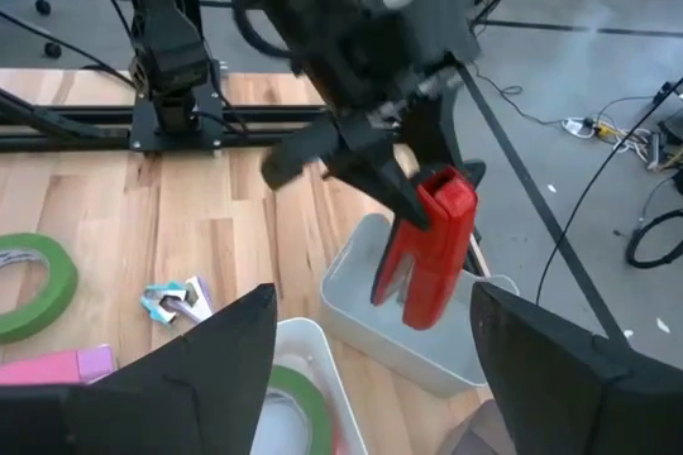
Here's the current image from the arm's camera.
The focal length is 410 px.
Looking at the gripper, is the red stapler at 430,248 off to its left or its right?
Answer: right
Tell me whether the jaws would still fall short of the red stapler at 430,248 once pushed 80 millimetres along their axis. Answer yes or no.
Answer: yes
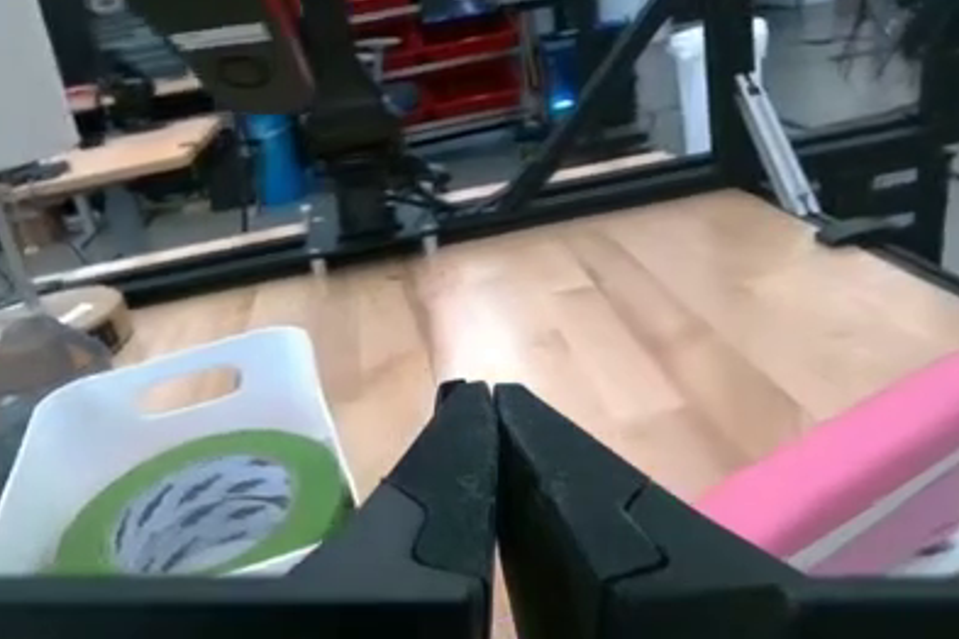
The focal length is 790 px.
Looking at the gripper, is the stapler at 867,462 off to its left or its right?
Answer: right
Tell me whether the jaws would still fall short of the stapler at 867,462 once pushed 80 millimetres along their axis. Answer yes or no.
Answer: yes
